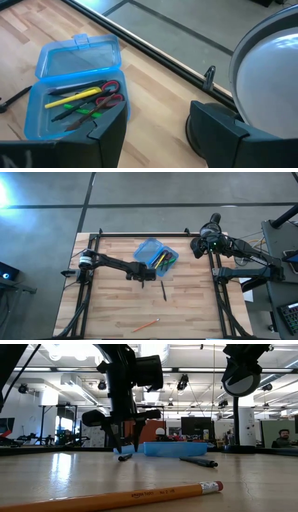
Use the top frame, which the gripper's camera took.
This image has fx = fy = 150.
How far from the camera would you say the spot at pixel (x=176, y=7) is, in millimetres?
The depth is 1975mm.
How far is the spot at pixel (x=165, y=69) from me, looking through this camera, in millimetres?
That's 433mm.
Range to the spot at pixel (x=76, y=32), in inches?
It's about 19.4in away.
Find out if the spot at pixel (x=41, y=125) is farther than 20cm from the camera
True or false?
True
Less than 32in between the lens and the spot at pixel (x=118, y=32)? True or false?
True
